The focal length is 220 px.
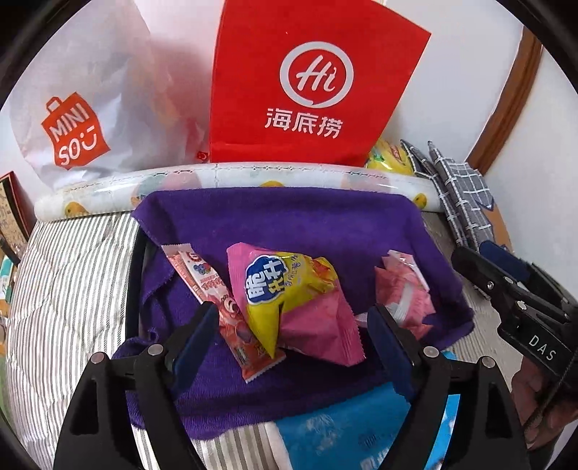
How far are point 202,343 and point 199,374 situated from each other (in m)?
0.083

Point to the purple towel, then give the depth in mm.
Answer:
[289,217], 251 mm

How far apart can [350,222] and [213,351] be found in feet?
0.700

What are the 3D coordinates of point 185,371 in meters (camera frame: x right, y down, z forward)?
(-0.040, 0.047, 0.066)

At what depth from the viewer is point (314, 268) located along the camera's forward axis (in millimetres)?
156

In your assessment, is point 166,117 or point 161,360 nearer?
point 161,360

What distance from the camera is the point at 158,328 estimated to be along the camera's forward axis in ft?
0.458

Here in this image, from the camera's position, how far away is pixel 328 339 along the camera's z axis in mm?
133

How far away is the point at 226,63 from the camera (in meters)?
0.162

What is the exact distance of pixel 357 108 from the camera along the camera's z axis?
0.230 meters

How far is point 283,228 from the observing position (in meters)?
0.243

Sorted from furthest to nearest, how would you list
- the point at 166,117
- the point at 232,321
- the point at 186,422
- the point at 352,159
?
the point at 352,159 > the point at 166,117 > the point at 232,321 > the point at 186,422

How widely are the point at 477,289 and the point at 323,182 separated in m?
0.312

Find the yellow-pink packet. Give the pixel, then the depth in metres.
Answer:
[289, 300], 0.137 metres

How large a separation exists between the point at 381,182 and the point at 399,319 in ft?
0.661

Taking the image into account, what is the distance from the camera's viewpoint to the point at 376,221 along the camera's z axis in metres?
0.285

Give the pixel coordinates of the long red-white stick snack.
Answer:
[216,300]

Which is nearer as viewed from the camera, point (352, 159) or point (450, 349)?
point (450, 349)

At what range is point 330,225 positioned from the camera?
0.262 metres

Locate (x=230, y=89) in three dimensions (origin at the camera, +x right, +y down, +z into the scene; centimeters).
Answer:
(-6.8, -16.9, 19.0)
